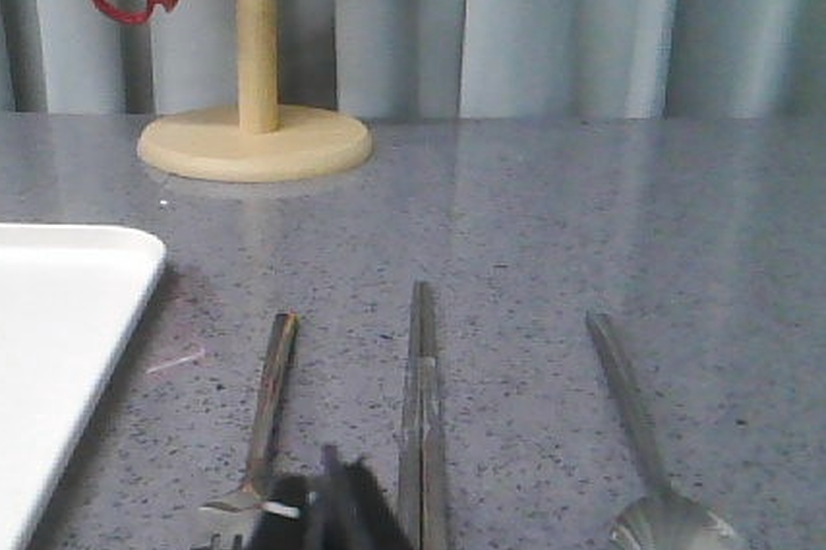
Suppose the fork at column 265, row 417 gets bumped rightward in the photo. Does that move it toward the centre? yes
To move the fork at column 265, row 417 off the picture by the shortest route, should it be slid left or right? left
